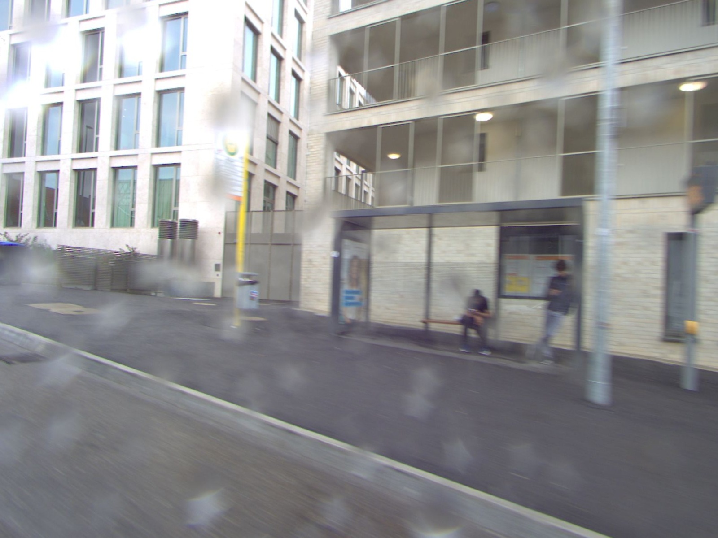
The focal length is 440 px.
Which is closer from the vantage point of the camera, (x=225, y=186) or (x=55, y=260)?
(x=225, y=186)

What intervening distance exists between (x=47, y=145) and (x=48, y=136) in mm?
513

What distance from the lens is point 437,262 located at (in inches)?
457

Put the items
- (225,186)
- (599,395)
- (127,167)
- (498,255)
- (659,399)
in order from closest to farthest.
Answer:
(599,395) < (659,399) < (225,186) < (498,255) < (127,167)

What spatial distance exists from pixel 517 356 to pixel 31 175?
28448 millimetres

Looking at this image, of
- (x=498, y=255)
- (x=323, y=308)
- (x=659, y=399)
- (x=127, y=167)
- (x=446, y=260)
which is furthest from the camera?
(x=127, y=167)

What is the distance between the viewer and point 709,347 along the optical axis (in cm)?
895

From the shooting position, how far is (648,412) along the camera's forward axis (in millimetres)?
5472

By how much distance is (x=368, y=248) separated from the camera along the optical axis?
1026 centimetres

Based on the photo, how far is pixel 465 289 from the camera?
11249 millimetres

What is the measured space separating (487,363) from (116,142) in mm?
24020

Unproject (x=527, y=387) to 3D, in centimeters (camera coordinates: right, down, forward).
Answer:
(232, 157, 613)

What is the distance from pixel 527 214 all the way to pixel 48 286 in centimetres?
1316

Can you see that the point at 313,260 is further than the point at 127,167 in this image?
No

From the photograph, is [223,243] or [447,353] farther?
[223,243]

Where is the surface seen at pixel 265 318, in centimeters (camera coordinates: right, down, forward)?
(-221, 114, 1046)

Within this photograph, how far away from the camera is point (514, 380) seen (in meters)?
6.36

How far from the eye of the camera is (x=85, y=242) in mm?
23728

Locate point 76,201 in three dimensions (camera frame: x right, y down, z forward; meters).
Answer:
(-15.89, -3.66, 24.53)

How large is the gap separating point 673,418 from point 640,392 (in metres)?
1.17

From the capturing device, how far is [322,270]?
43.2ft

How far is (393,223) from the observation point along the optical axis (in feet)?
30.5

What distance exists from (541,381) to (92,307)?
345 inches
